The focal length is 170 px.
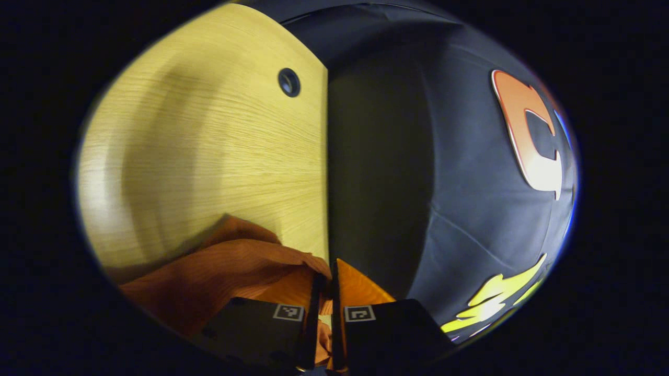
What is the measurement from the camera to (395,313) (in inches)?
2.13

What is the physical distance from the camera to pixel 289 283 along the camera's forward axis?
94 mm

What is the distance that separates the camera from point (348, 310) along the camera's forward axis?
0.061m

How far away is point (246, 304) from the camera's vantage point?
0.056 metres

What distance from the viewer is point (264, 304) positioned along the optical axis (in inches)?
2.33

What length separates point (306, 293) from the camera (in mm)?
83

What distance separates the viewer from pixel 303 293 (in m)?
0.082

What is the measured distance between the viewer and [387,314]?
0.055 meters

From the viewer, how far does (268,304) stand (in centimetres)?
6.0
